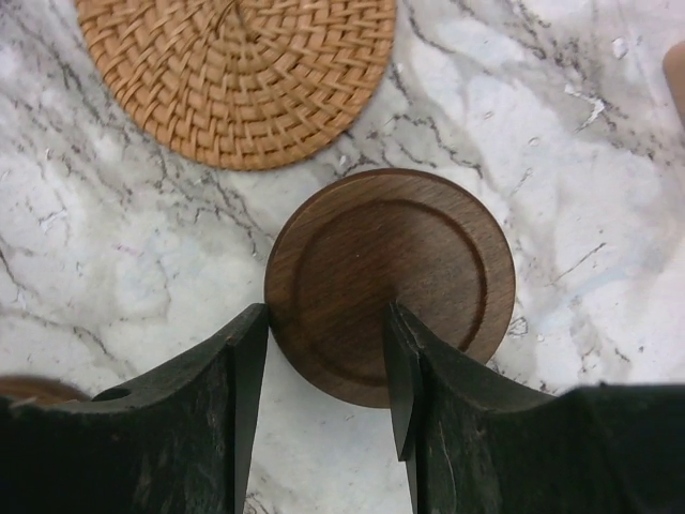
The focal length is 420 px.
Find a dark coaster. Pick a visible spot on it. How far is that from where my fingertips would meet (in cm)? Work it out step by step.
Where the fingertips would meet: at (325, 310), depth: about 14.9 cm
Dark coaster: at (391, 284), depth: about 14.7 cm
Forward = object depth - fingertip depth = 14.7 - 14.9 = -0.2 cm
Right of the fingertips: about 2.3 cm
Down from the fingertips: about -0.9 cm
Straight-line distance = sqrt(forward^2 + right^2 + down^2) = sqrt((-0.2)^2 + 2.3^2 + (-0.9)^2) = 2.5 cm
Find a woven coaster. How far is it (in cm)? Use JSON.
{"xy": [236, 75], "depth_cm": 13.3}
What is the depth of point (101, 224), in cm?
14.9
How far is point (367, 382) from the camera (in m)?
0.157
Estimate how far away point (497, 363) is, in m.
0.165
